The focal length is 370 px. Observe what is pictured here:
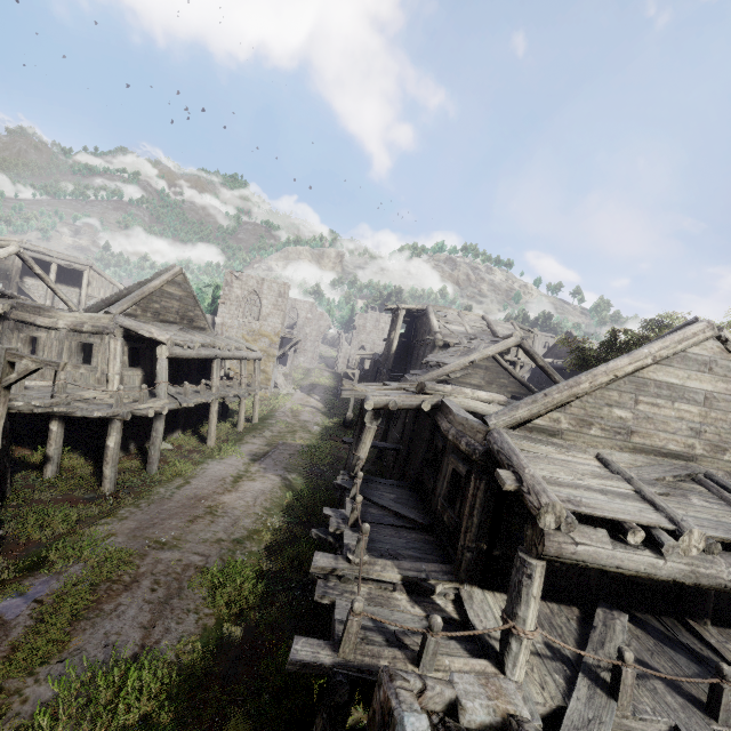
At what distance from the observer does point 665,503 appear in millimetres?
5969

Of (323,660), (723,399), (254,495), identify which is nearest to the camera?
(323,660)

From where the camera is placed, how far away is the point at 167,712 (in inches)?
223

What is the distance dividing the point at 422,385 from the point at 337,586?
6788 millimetres

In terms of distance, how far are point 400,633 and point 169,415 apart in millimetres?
17102

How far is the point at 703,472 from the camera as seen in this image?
24.8ft

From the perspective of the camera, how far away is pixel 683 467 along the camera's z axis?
23.9 feet

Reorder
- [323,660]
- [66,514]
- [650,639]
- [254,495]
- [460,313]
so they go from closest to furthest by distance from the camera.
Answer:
[323,660], [650,639], [66,514], [254,495], [460,313]

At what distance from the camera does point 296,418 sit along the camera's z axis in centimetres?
2930

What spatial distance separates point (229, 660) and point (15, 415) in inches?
580

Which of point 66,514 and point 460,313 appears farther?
point 460,313

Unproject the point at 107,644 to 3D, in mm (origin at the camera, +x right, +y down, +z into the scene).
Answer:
(-4580, 4966, 6500)

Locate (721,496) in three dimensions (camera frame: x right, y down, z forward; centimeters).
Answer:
(661, 243, 679)

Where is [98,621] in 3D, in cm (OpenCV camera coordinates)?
(-508, 488, 696)

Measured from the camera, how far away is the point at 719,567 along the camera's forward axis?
17.8 ft

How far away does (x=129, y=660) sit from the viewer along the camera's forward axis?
584 cm

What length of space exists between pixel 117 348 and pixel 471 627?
50.8 ft

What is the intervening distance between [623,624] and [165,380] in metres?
15.8

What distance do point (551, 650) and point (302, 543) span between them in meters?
6.56

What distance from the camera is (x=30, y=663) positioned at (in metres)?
5.94

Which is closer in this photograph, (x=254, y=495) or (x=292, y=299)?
(x=254, y=495)

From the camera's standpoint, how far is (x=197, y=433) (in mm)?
21406
